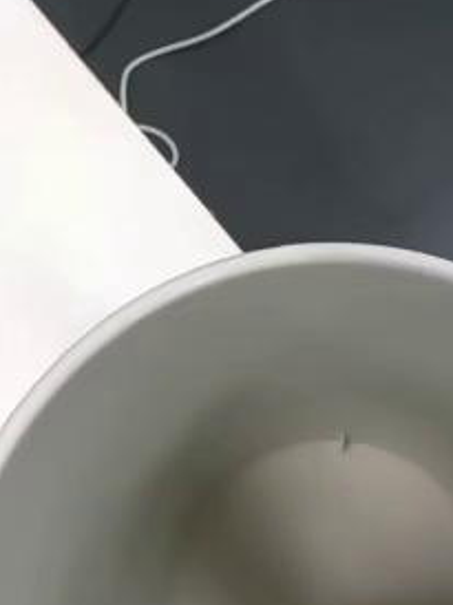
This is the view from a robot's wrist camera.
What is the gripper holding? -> Nothing visible; no gripper in view.
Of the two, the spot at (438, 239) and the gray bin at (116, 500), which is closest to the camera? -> The gray bin at (116, 500)
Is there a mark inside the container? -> Yes, there is a small dark mark near the edge of its bottom.
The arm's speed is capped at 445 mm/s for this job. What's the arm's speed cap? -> The arm's speed cap is 445 mm/s.
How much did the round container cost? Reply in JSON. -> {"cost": null, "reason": "can't tell from the photo"}
